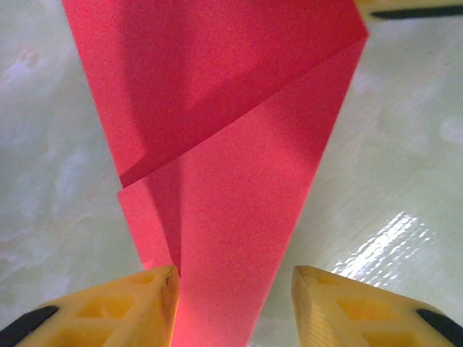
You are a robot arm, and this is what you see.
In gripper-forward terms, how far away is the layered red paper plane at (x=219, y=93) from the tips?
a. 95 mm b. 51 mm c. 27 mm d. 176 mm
b.
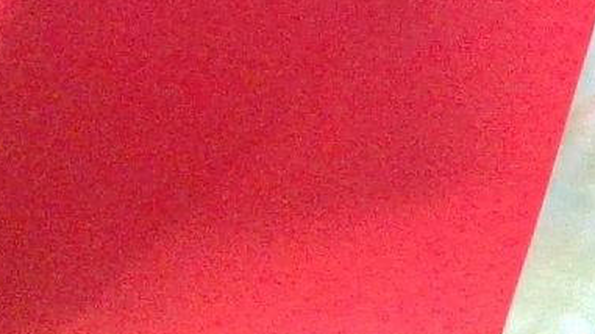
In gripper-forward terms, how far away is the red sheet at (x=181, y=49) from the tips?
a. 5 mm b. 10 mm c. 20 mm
c.
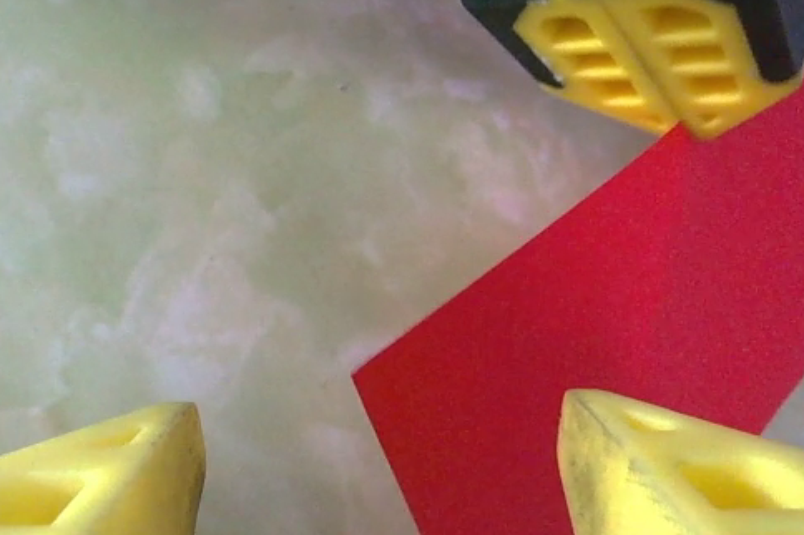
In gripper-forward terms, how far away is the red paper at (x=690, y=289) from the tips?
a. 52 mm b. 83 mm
a.
